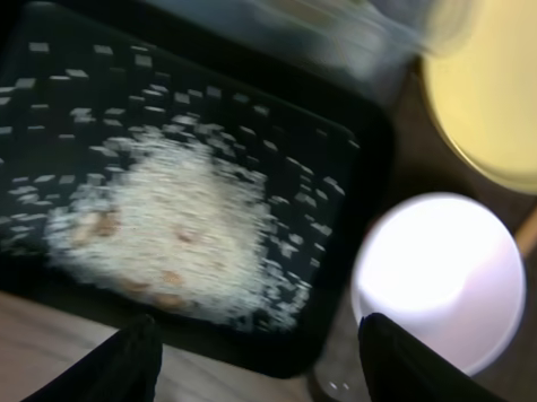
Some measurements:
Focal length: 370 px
1. Moving forward 70 mm along where it's aimed, does the hand stay short of the white bowl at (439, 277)? (yes/no)
yes
2. Are the jaws nearer the yellow plate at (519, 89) or the black tray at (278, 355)?
the black tray
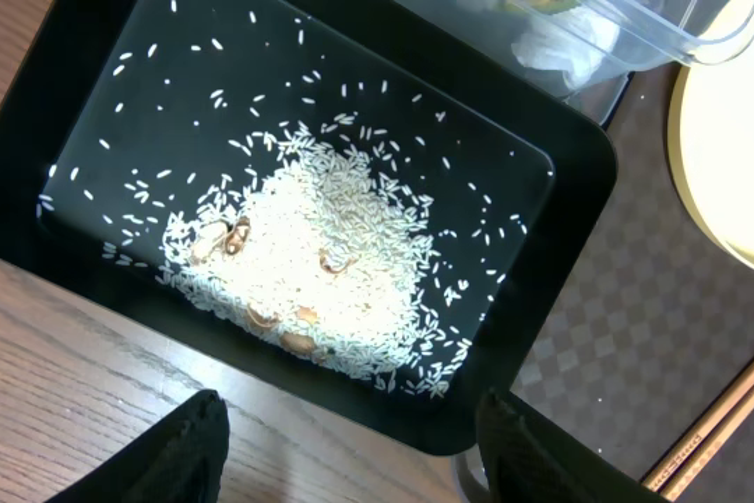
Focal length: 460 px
3. Moving forward 64 mm along where it's aimed, does the hand stay short of the black tray at (55, 97)? (yes/no)
yes
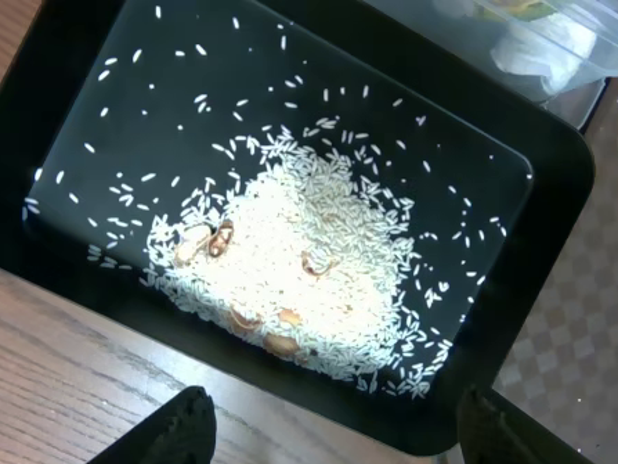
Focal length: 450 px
4. Moving forward 200 mm along where it's aimed, does the hand stay short of the shallow black tray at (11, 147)? (yes/no)
no
